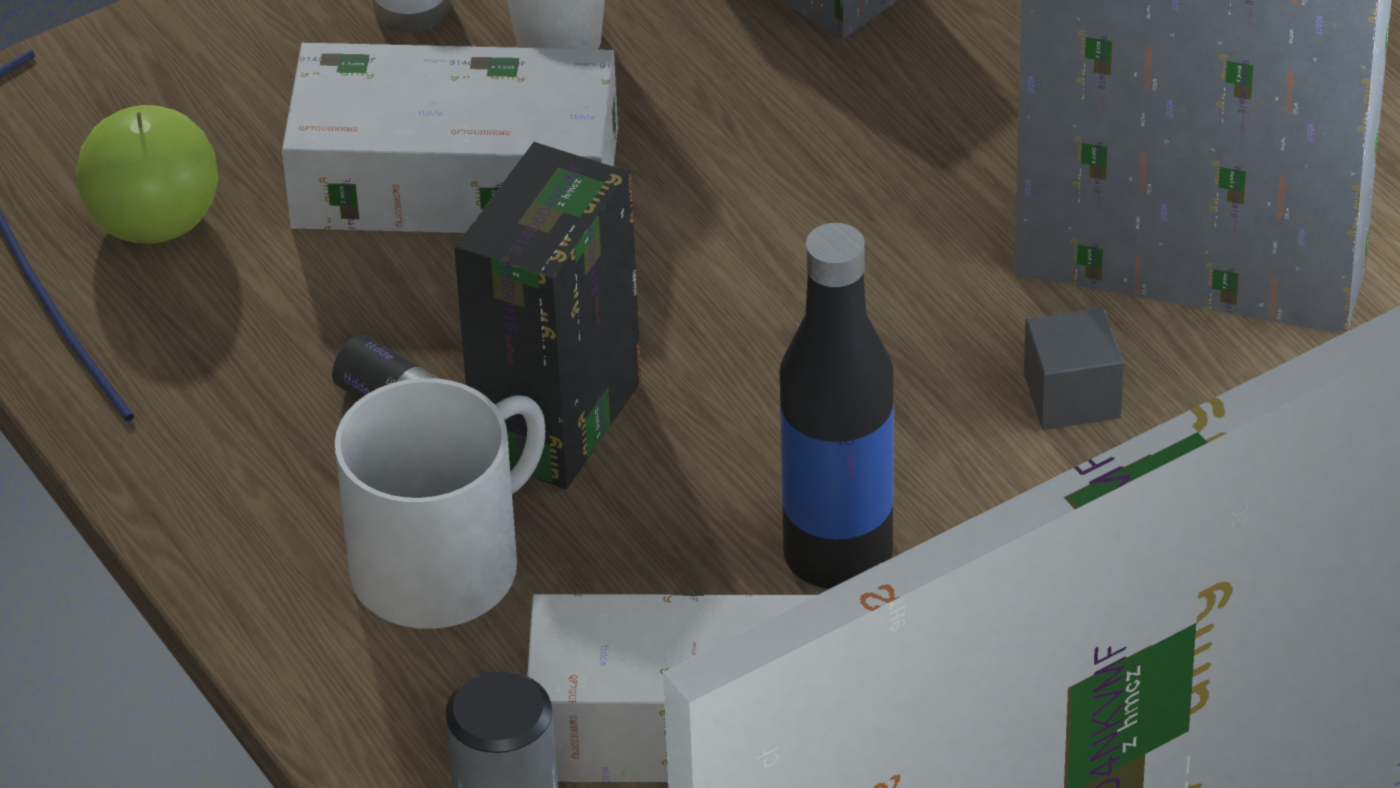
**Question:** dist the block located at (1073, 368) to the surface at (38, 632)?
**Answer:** 3.8 feet

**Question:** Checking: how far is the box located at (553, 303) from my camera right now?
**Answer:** 8.7 feet

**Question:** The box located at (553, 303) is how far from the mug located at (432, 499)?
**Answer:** 0.4 feet

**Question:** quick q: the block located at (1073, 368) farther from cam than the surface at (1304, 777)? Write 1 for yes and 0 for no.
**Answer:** 1

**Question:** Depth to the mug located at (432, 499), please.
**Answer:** 8.6 feet

